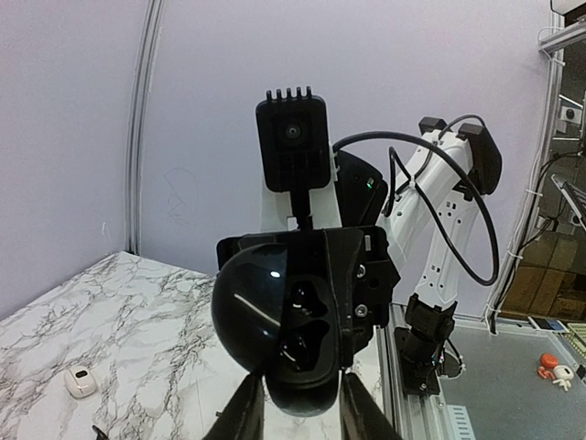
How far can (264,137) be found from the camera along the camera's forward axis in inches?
5.97

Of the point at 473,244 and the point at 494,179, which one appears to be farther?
the point at 473,244

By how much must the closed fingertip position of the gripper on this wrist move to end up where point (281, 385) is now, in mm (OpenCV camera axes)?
(-5, -14, -23)

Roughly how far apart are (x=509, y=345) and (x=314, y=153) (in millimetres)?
743

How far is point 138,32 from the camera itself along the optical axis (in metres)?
0.629

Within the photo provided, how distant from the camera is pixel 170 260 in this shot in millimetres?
839

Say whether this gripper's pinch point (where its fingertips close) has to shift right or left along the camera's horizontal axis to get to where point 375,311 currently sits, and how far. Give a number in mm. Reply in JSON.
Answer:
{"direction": "right", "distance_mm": 45}

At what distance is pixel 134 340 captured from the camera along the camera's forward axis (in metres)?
0.465

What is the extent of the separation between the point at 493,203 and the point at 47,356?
0.954m

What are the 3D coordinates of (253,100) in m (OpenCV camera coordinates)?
(-0.106, -0.292, 0.675)

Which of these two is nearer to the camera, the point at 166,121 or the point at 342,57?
the point at 342,57

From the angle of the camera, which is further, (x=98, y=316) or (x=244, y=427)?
(x=98, y=316)

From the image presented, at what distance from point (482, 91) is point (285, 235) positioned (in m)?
0.658

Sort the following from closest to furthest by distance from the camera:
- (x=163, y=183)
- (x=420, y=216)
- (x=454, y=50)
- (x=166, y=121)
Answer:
(x=420, y=216) < (x=454, y=50) < (x=166, y=121) < (x=163, y=183)

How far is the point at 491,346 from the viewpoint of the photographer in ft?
1.927

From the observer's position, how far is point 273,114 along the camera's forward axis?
146mm

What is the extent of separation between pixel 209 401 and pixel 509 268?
2.371 feet

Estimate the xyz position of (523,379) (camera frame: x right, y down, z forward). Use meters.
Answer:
(0.470, 0.321, 0.473)

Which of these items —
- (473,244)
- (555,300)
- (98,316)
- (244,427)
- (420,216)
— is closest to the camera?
(244,427)

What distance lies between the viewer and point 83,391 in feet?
1.036

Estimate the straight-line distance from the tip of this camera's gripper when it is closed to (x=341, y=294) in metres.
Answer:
0.036

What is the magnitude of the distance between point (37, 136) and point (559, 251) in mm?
3310

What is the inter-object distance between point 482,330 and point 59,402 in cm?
87.4

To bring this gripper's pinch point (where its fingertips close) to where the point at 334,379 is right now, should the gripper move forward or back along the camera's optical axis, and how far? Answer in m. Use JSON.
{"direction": "back", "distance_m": 0.021}

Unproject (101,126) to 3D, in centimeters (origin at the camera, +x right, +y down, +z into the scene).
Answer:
(-47.7, -24.2, 61.7)

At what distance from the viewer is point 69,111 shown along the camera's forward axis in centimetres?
50.5

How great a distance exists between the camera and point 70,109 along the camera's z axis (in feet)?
1.666
